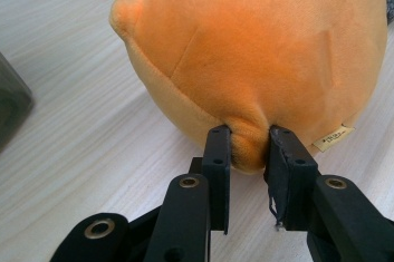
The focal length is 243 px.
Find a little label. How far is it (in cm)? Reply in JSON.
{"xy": [333, 136], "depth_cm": 11.1}
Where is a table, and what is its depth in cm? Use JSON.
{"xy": [93, 145], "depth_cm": 17.8}
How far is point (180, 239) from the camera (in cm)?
5.2
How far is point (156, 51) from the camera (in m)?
0.100
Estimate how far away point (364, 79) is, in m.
0.101
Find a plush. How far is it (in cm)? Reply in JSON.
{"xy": [255, 61], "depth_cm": 9.0}
